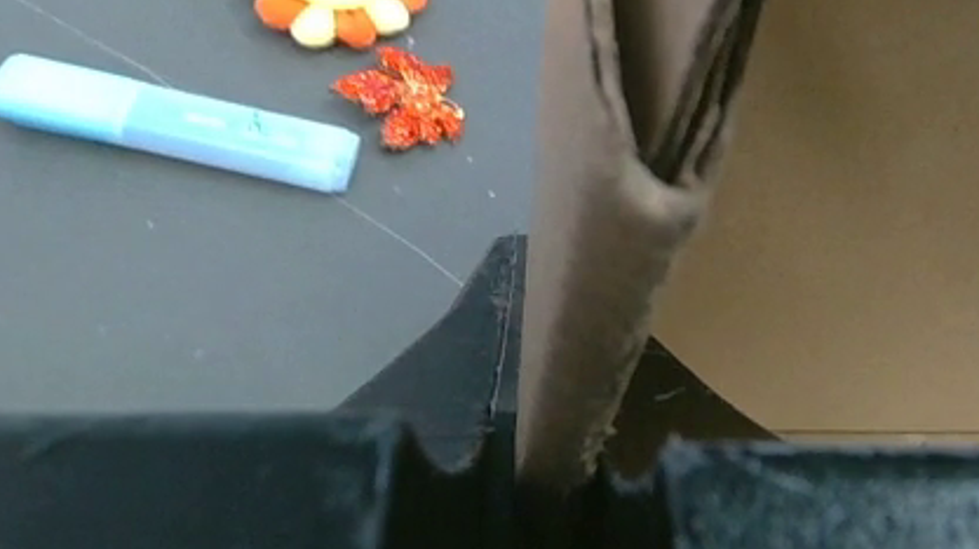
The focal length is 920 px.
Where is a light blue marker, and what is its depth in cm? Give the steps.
Position in the image: (34, 92)
Endpoints: (164, 153), (178, 91)
Size in the image = √((178 − 164)² + (153 − 91)²) = 64 px
Actual size ≈ 2.1 cm
Distance from the camera = focal length × actual size ÷ size in the image = 920 × 2.1 ÷ 64 = 30.2 cm
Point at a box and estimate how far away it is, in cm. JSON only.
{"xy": [909, 139], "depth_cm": 15.2}
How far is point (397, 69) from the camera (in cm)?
33.0
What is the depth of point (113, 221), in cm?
28.2
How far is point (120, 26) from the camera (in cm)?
33.5
